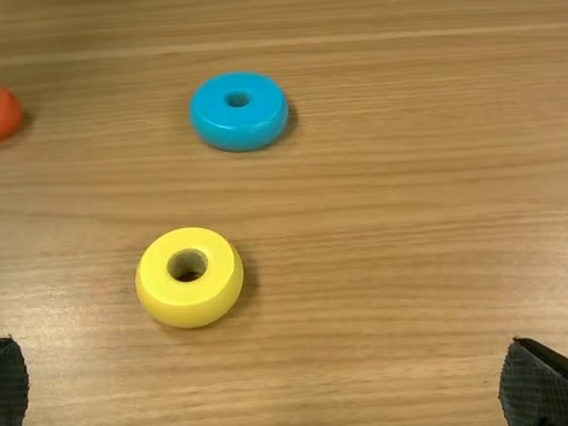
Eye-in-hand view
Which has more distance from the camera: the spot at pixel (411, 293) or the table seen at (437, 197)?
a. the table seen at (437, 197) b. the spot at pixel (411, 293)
a.
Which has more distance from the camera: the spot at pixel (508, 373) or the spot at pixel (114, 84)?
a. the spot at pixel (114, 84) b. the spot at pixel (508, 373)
a.
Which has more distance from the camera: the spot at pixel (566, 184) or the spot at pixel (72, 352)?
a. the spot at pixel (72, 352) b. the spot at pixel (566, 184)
b.
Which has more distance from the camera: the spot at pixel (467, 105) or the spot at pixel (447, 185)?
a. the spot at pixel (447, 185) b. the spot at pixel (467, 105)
b.
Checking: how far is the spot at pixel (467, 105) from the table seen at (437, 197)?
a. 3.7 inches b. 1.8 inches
a.
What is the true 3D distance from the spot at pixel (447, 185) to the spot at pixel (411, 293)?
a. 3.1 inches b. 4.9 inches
a.
